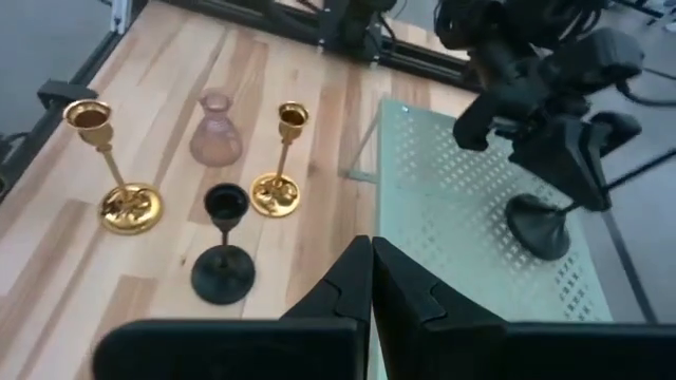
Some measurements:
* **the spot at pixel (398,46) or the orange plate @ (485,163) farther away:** No orange plate in view
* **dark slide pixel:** No dark slide visible
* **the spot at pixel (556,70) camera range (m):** 0.288
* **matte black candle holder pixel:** (541,224)
